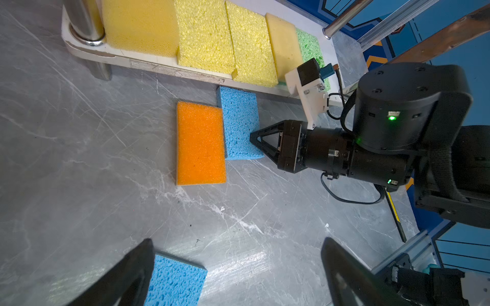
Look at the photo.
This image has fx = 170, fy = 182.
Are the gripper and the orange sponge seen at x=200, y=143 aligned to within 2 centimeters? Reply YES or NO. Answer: NO
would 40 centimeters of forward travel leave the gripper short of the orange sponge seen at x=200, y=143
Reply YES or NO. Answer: NO
